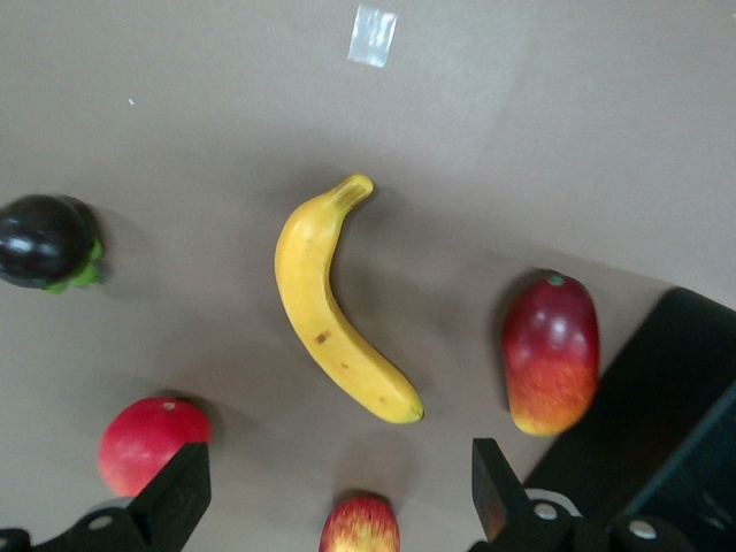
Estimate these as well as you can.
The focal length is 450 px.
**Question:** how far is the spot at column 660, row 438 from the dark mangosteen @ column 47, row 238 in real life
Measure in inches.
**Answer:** 15.6 inches.

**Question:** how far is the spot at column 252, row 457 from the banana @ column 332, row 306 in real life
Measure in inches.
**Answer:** 6.9 inches.

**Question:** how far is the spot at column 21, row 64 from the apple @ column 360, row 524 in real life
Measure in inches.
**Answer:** 16.0 inches.

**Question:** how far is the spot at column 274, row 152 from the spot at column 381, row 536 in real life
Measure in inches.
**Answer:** 12.1 inches.

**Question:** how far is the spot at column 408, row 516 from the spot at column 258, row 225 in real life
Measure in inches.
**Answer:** 11.6 inches.

